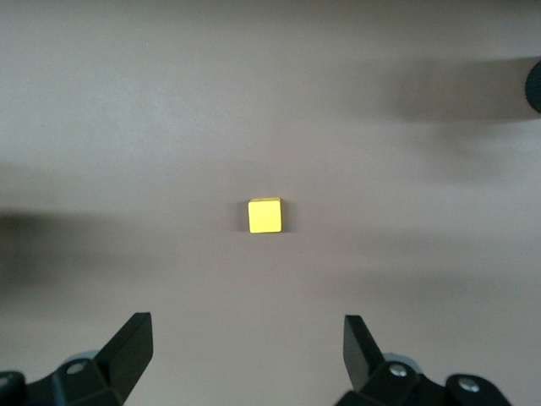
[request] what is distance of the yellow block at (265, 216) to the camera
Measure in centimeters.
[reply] approx. 51.6 centimeters
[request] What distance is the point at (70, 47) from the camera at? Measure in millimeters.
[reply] approx. 546 millimeters
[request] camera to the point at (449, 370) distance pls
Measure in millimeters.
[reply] approx. 585 millimeters
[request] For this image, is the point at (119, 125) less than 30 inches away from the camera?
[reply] yes
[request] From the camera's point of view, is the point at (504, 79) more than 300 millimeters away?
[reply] yes
